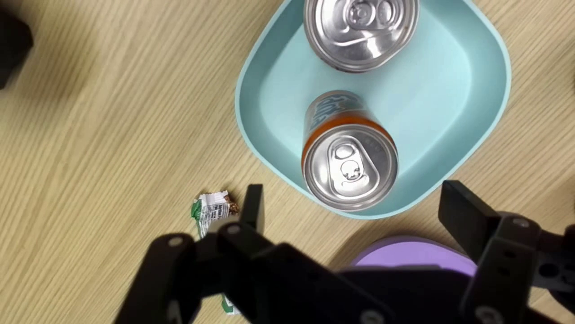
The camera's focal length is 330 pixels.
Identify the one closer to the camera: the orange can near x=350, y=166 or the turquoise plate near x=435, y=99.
Of the turquoise plate near x=435, y=99 and the orange can near x=350, y=166, the one nearer the lens is the orange can.

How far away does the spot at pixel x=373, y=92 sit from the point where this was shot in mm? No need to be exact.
From where the picture was taken, the spot at pixel x=373, y=92 is about 284 millimeters away.

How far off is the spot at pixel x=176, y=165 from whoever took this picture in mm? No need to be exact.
The estimated depth of the spot at pixel x=176, y=165 from the camera is 319 millimeters.

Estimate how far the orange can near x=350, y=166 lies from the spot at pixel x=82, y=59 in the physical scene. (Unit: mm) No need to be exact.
The real-world distance between the spot at pixel x=82, y=59 and the orange can near x=350, y=166 is approximately 258 millimeters.

